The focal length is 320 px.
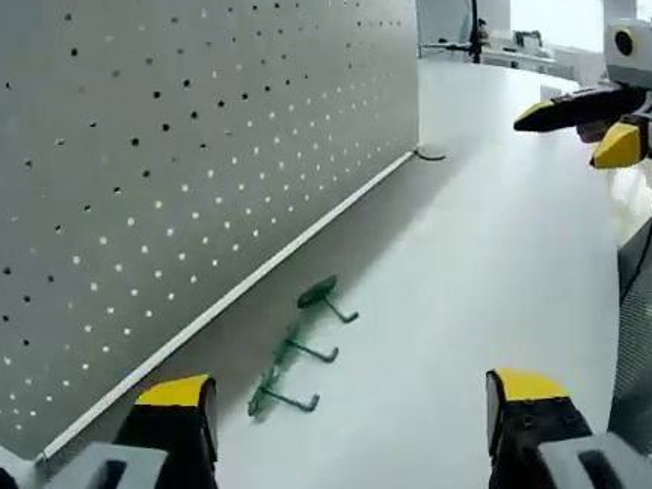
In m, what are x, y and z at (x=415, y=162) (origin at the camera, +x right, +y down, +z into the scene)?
(0.148, -0.136, 0.503)

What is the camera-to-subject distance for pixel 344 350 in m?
0.249

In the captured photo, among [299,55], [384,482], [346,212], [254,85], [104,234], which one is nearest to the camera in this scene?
[384,482]

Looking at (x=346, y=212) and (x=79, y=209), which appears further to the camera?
(x=346, y=212)

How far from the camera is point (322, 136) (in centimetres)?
33.7

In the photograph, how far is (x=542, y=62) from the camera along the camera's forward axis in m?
2.385

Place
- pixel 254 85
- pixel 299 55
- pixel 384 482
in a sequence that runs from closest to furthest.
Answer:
pixel 384 482 → pixel 254 85 → pixel 299 55

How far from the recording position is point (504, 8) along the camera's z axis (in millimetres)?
3504

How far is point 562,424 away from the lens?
2.36 inches

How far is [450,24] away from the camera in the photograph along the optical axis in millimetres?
3817

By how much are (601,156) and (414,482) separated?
244mm

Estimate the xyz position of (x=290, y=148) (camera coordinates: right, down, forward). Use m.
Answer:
(-0.036, -0.095, 0.308)

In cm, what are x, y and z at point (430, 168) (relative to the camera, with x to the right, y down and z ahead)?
(16.7, -12.1, 48.1)

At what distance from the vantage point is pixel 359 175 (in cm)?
42.4

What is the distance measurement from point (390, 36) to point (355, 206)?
24.7 cm

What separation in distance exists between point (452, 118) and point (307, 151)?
51.7 centimetres

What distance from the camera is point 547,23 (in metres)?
3.218

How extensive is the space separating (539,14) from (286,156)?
5710 millimetres

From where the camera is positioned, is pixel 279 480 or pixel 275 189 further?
pixel 275 189

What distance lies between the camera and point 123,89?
0.537 feet

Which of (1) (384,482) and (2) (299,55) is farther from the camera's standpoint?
(2) (299,55)

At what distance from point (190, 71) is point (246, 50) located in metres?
0.055

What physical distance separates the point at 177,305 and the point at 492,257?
313 millimetres
